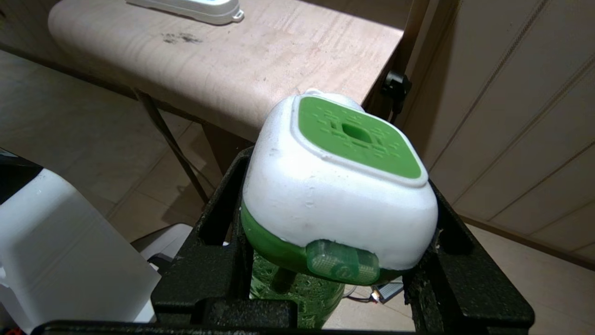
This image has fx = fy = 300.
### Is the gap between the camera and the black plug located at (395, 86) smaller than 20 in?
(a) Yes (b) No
(a) Yes

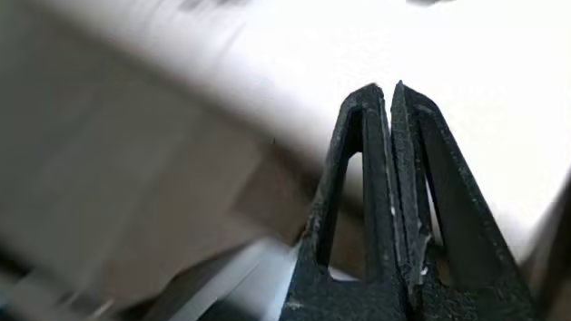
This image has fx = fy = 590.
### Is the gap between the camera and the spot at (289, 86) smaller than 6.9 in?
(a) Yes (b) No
(b) No

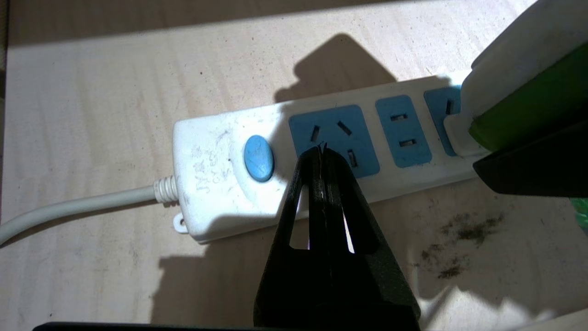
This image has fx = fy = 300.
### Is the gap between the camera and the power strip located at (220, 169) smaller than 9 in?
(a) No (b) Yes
(b) Yes

